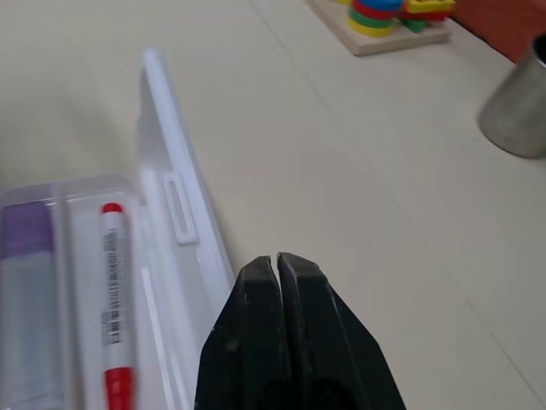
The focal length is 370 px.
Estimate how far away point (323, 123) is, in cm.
30.3
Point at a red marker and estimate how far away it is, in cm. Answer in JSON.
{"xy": [118, 369], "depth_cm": 17.5}
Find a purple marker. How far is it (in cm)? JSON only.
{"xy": [32, 382], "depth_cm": 17.4}
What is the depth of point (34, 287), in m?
0.20
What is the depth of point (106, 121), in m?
0.27
